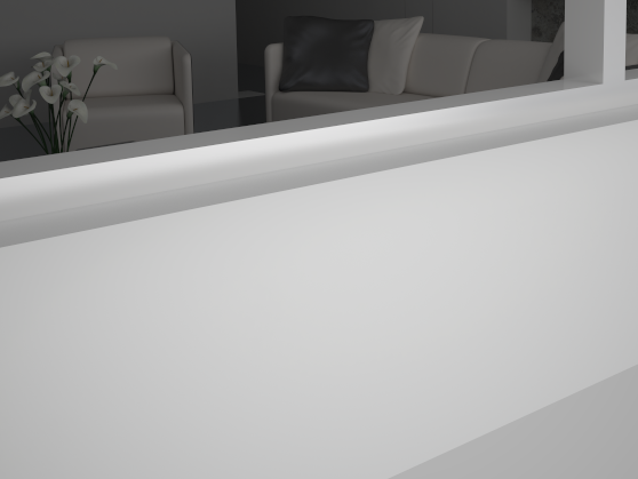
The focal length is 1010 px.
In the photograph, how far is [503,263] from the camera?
2.58 meters

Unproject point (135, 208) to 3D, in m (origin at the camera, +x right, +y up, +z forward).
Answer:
(-0.26, 0.05, 1.47)

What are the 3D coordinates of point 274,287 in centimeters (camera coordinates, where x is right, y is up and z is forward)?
(-9, -10, 215)

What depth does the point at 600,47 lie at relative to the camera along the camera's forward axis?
2.16 metres

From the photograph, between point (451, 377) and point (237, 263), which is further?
point (451, 377)

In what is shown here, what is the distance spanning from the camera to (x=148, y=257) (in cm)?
195

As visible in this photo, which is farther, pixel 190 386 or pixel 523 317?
pixel 523 317

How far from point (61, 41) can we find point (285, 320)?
223 inches

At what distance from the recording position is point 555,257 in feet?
8.86

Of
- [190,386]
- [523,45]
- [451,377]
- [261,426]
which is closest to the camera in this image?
[190,386]

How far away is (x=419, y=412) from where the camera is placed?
249 cm

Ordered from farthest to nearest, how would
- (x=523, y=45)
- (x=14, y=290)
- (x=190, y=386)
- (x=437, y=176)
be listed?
(x=523, y=45)
(x=437, y=176)
(x=190, y=386)
(x=14, y=290)

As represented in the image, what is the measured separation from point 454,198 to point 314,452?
657mm

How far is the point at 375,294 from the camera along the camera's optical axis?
2327 mm

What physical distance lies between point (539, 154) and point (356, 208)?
0.61 m

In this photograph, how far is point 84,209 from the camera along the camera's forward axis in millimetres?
1477

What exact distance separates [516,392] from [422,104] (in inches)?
41.3

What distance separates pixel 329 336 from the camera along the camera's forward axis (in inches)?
89.3

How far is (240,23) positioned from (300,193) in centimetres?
883

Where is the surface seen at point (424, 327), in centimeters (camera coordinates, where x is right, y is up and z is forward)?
(25, -21, 245)

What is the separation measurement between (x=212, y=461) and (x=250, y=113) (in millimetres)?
5594

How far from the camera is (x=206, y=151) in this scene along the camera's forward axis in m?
1.60
